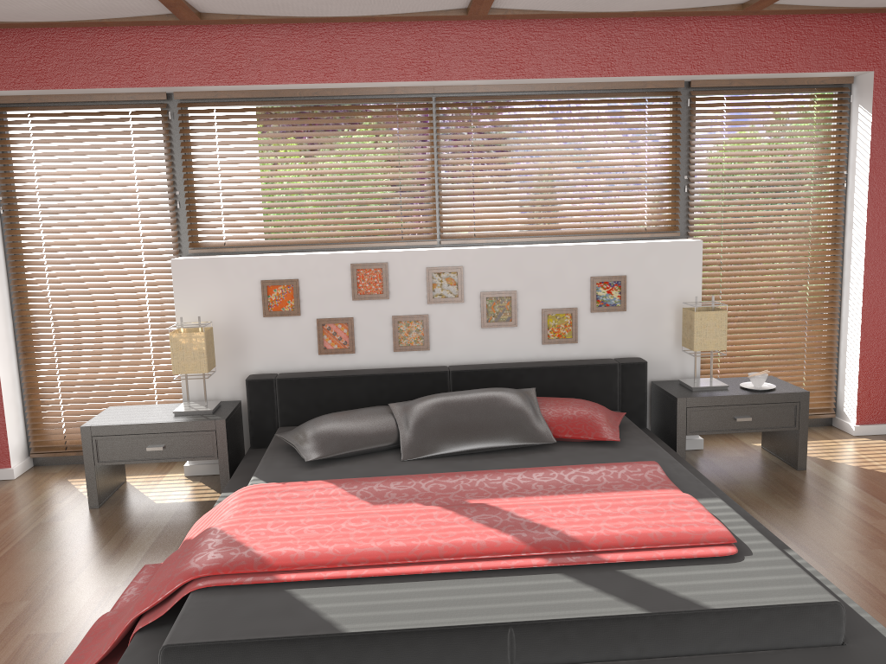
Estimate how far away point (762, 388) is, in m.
4.080
